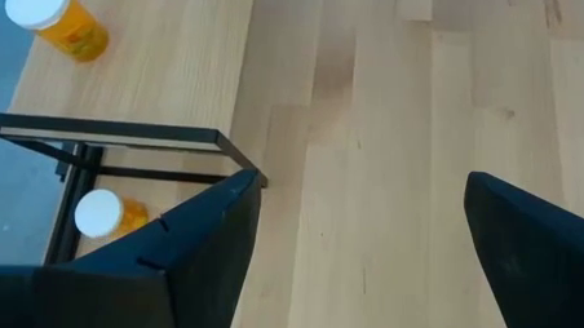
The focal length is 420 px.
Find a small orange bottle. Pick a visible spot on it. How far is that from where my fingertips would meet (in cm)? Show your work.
Where the fingertips would meet: at (365, 191), depth: about 11.0 cm
Small orange bottle: at (45, 10), depth: about 31.6 cm
Ahead = object depth - fingertip depth = 31.6 - 11.0 = 20.6 cm
Right of the fingertips: about -22.4 cm
Down from the fingertips: about -10.1 cm
Distance = sqrt(ahead^2 + right^2 + down^2) = sqrt(20.6^2 + (-22.4)^2 + (-10.1)^2) = 32.1 cm
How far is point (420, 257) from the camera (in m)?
0.43
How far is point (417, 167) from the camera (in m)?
0.47
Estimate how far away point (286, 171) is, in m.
0.47
